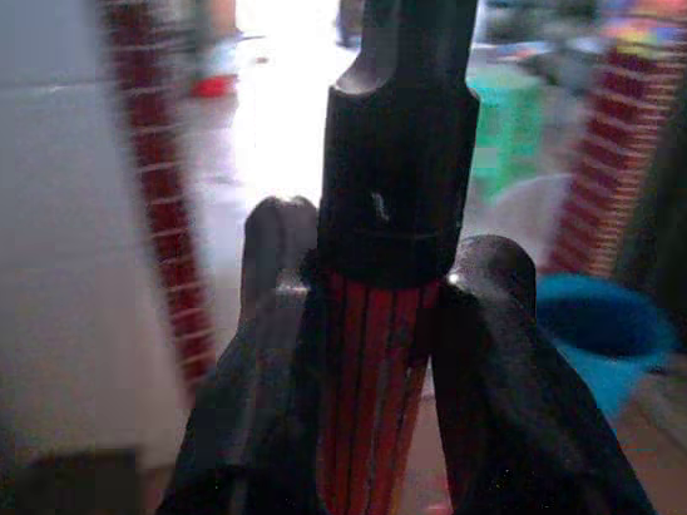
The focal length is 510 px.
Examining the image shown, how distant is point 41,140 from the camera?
0.59 metres

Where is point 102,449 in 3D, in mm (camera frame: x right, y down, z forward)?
(-416, 330, 879)

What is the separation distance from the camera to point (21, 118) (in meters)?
0.57

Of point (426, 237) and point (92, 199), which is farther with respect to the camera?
point (92, 199)

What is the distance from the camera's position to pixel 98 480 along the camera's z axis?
86.3cm

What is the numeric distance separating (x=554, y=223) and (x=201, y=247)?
0.86m

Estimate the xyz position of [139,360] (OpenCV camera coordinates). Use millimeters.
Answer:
(-322, 162, 807)

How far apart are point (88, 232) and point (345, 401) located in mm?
672

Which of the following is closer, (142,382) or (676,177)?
(142,382)

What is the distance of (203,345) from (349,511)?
750mm

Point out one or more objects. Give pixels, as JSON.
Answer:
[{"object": "blue bucket", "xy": [598, 337]}, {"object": "green stool", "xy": [507, 112]}]

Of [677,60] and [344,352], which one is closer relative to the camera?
[344,352]

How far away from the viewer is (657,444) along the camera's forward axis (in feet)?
3.25

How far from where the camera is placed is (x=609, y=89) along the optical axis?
1.00m

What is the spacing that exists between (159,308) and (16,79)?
357mm

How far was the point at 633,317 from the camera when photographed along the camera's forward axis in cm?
100.2

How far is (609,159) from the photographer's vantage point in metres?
1.03

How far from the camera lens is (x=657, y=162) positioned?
3.219ft
